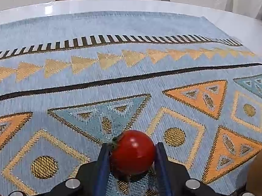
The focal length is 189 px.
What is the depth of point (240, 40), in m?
0.342
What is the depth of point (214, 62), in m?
0.218
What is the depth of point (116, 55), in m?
0.191
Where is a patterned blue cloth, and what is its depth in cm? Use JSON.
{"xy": [70, 78], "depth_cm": 16.2}
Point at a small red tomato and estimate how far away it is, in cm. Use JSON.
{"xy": [133, 156], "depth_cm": 10.7}
